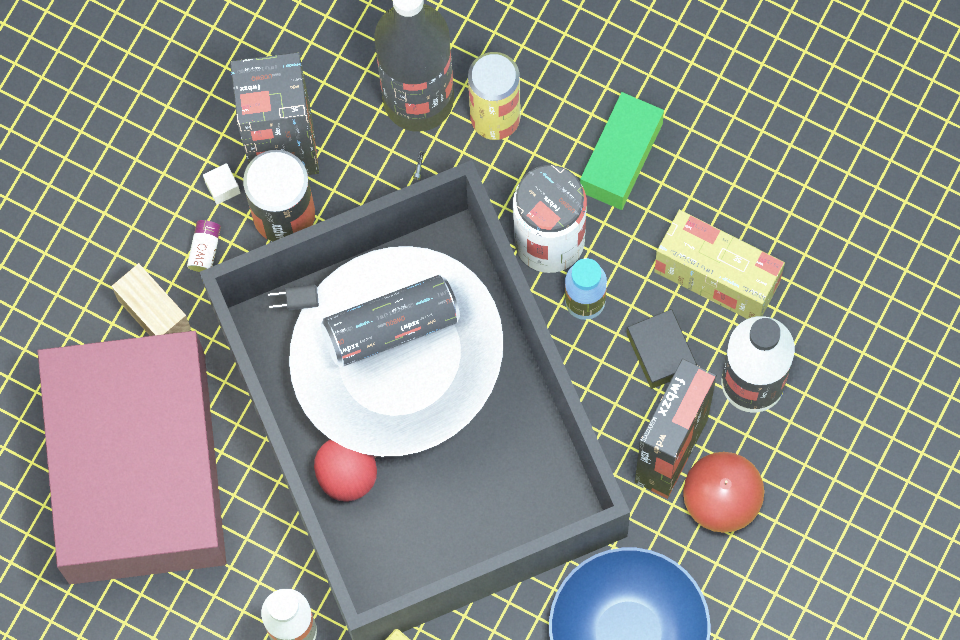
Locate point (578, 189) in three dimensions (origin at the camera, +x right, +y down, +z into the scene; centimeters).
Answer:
(9.9, -13.1, 335.5)

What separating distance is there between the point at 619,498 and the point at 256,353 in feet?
1.414

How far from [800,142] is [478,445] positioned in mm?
473

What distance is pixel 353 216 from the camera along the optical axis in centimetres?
338.6

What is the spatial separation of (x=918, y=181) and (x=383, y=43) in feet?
1.959

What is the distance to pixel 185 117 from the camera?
3.544 metres

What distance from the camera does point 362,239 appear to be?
11.336ft

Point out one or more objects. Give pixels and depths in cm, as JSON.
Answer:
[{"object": "battery", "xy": [203, 245], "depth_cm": 347.9}, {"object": "box", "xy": [674, 428], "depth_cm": 325.1}]

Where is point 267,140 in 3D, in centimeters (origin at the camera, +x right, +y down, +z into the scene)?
(-21.7, -18.3, 339.9)

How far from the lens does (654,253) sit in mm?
3495

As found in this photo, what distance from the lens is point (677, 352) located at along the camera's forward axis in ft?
11.276

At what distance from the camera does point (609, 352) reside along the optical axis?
11.376 feet

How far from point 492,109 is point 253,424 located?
1.343 feet

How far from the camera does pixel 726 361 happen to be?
3365 mm

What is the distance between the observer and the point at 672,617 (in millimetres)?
3385
